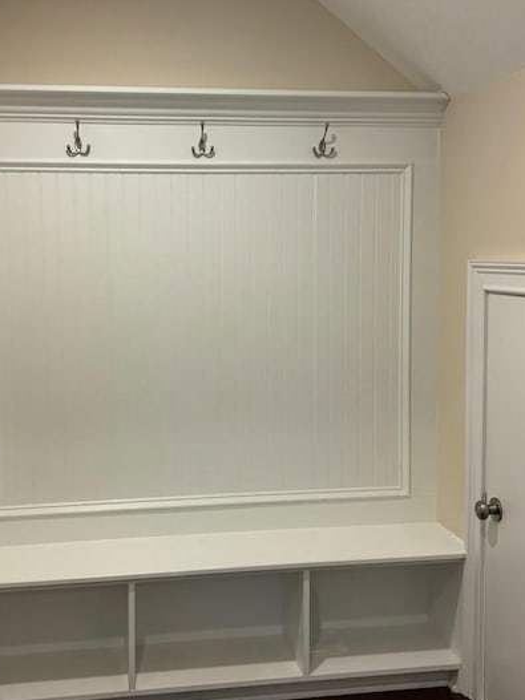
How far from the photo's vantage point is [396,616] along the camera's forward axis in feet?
9.46

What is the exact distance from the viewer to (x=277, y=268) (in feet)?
8.83

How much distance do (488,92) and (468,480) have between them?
1.30m

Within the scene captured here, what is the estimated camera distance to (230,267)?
8.71ft

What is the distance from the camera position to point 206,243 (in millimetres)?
2630

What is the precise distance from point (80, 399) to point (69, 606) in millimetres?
744

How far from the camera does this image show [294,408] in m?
2.76

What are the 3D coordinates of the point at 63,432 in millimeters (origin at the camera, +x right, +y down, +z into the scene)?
(-702, 289, 2579)

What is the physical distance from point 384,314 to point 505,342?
19.8 inches

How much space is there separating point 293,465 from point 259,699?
819 mm

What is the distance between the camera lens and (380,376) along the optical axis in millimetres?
2811

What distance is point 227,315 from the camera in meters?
2.67

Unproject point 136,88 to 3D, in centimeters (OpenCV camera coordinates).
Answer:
(-43, -88, 246)

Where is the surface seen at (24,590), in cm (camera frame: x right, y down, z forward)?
(-77, 78, 238)

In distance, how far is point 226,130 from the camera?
102 inches

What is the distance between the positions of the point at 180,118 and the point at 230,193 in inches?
12.2

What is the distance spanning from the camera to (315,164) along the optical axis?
2.67m

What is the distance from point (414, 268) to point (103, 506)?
56.2 inches
